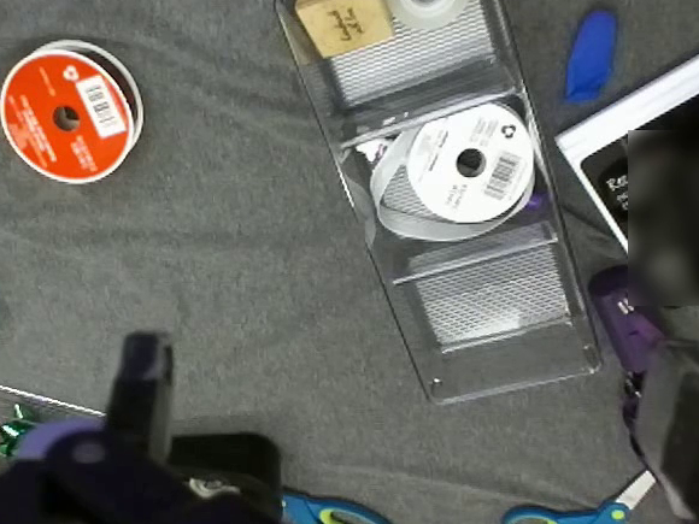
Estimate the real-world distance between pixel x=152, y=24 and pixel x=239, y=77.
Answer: 7.1 centimeters.
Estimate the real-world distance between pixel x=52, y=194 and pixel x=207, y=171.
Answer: 13.1 centimeters.
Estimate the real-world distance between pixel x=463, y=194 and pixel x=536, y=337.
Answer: 15.9 centimeters.
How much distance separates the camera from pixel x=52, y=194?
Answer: 68.8 centimeters.
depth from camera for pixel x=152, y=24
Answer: 61.5 centimeters.
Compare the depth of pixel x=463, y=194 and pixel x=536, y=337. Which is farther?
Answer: Pixel x=536, y=337.
